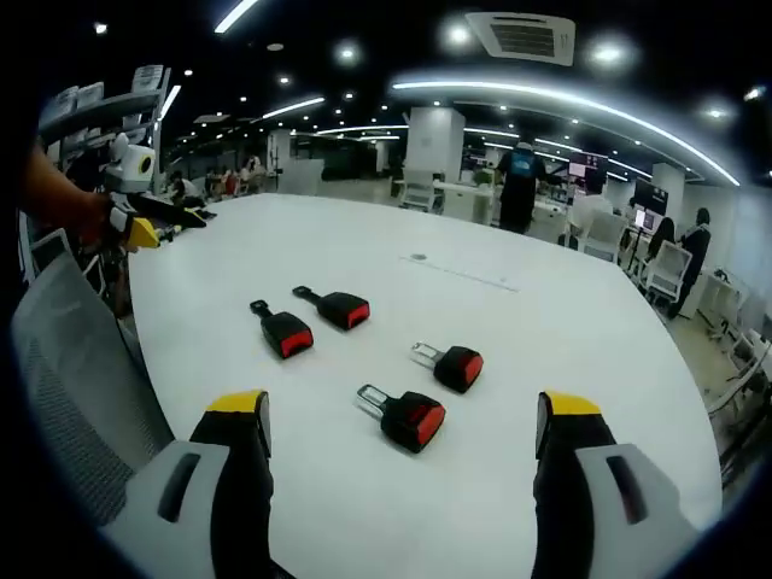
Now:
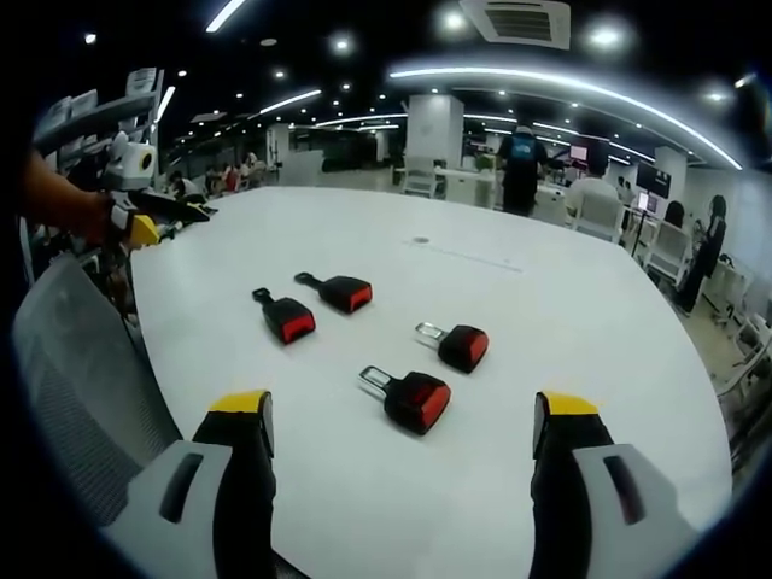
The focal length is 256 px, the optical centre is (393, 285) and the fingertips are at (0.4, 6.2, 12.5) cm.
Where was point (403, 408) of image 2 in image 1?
[399, 427]
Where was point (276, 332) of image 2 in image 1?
[274, 346]
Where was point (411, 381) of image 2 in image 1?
[408, 401]
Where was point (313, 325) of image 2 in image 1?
[310, 340]
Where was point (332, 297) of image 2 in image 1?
[330, 313]
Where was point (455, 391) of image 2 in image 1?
[449, 411]
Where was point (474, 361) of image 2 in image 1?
[469, 381]
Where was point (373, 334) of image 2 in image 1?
[370, 352]
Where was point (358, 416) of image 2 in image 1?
[355, 434]
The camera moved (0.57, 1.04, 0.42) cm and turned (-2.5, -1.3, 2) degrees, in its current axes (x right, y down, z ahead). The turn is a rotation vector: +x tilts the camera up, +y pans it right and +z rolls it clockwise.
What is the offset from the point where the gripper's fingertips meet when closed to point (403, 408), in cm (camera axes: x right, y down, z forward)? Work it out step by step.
Match in image 1: (399, 427)
Lens distortion: too large to triangulate
Estimated depth ≈ 19.6 cm
Right of the camera ≈ 0.8 cm
Down from the camera ≈ 10.3 cm
Offset = (right, down, depth) − fingertips = (0.8, 10.3, 19.6) − (0.4, 6.2, 12.5) = (0.4, 4.1, 7.1) cm
Between the fingers? no
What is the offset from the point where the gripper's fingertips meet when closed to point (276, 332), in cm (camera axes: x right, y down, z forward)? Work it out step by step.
Match in image 1: (274, 346)
Lens distortion: small
With the camera's turn undone = (274, 346) rotated by (2.5, 1.3, -2) degrees = (284, 338)
Shift in x = 284 − 276 = 8 px, too small to triangulate
Estimated depth ≈ 28.9 cm
Right of the camera ≈ -14.4 cm
Down from the camera ≈ 5.8 cm
Offset = (right, down, depth) − fingertips = (-14.4, 5.8, 28.9) − (0.4, 6.2, 12.5) = (-14.8, -0.4, 16.4) cm
Between the fingers? no
